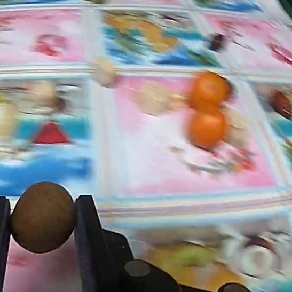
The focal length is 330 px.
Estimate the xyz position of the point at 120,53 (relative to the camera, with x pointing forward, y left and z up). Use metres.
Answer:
(0.316, 0.022, 0.090)

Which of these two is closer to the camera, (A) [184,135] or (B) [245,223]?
(B) [245,223]

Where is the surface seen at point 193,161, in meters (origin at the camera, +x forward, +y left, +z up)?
(0.240, -0.036, -0.011)

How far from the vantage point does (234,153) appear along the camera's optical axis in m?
0.252

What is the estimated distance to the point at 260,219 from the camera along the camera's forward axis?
21.6cm

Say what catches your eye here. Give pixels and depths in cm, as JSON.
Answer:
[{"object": "brown round fruit", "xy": [43, 224], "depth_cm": 10.5}, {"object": "small dark fruit", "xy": [218, 42], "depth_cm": 34.4}]

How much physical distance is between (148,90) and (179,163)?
0.079 metres

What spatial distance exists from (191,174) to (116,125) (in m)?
0.069

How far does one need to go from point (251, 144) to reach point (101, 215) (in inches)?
5.41

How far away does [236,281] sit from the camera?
7.23 inches

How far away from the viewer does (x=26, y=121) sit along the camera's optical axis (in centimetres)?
23.9

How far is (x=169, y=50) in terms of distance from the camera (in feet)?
1.097

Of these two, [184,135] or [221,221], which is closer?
[221,221]

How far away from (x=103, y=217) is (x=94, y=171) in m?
0.036

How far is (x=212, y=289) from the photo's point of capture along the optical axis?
17.7 centimetres

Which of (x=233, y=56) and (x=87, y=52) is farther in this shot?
(x=233, y=56)

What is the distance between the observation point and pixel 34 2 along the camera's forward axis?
380 mm

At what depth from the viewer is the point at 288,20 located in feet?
1.496
